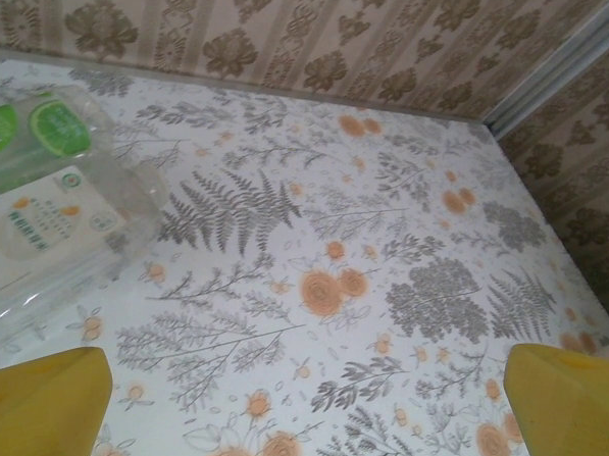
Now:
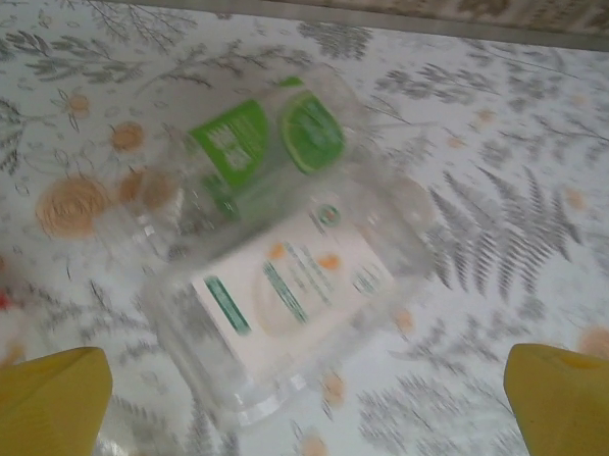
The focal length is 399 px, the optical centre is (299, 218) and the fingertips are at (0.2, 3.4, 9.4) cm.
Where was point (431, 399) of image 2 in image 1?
[183, 329]
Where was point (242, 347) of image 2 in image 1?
out of view
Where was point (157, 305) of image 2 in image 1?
out of view
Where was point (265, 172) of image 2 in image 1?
[17, 152]
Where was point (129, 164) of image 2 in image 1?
out of view
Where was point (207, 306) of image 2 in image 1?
out of view
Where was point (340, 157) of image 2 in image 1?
[87, 147]
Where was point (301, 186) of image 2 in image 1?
[51, 164]
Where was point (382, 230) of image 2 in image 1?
[117, 191]
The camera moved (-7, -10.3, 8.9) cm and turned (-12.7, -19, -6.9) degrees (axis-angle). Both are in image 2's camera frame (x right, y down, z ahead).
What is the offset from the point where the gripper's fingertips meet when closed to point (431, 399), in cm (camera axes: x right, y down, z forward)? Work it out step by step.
Same point in image 1: (183, 329)
Lens distortion: small
With the camera's turn undone = (183, 329) rotated by (12.7, 19, 6.9) degrees = (314, 229)
Parallax in y = 229 - 399 = -170 px
Pixels from centre = 229 - 218 = 11 px
Depth = (focal length * move down - pixels from centre * move ahead) / parallax = (399 * (-10.3) - 11 * 8.9) / (-170) = (-4109.7 - 97.9) / (-170) = -4207.6 / (-170) = 24.8 cm
Right of the camera = (x - centre x) * depth / focal length = (431 - 299) * 24.8 / 399 = 8.2 cm
Down from the camera = (y - centre y) * depth / focal length = (399 - 218) * 24.8 / 399 = 11.3 cm
Offset = (right, down, depth) - fingertips = (8.2, 11.3, 24.8) - (0.2, 3.4, 9.4) = (8.0, 7.9, 15.4) cm
If I closed now, would that point be between the fingertips? no
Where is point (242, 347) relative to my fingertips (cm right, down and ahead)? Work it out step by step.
Same point in image 1: out of view, so can't triangulate
Estimated depth ≈ 18.2 cm
Right of the camera = (x - centre x) * depth / focal length = (242 - 299) * 18.2 / 399 = -2.6 cm
Down from the camera = (y - centre y) * depth / focal length = (347 - 218) * 18.2 / 399 = 5.9 cm
Offset = (right, down, depth) - fingertips = (-2.6, 5.9, 18.2) - (0.2, 3.4, 9.4) = (-2.8, 2.5, 8.8) cm
If I closed now, would that point be between the fingertips? no
